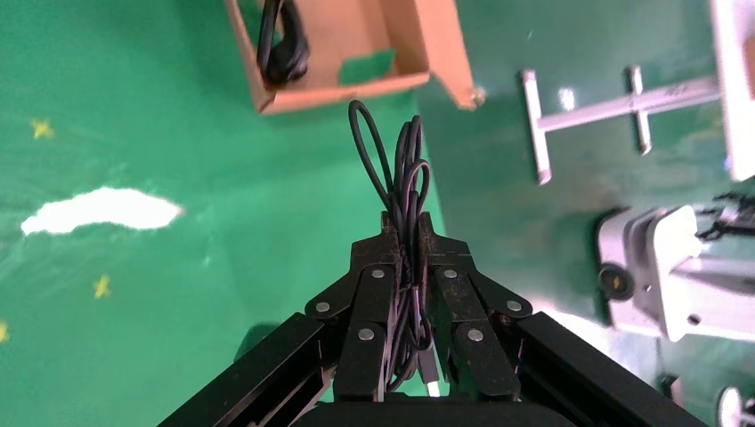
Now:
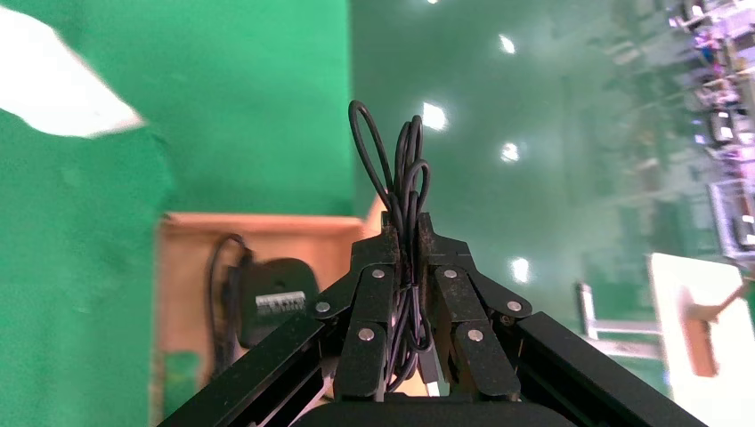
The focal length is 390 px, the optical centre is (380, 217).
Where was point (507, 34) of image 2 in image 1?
out of view
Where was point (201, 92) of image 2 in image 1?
out of view
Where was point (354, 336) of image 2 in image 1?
on the gripper
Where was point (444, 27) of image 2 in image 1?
out of view
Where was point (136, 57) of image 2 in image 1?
out of view
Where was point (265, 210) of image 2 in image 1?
out of view
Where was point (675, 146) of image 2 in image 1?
out of view
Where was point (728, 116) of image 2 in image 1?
out of view
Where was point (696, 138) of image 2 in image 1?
out of view
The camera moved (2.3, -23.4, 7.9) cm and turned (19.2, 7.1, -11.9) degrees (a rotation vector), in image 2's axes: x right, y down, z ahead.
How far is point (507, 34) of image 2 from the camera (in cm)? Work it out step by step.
In image 1: out of view, so can't triangulate
Estimated depth ≈ 206.6 cm
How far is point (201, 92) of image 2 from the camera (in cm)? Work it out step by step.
In image 1: out of view, so can't triangulate
Estimated depth ≈ 37.3 cm
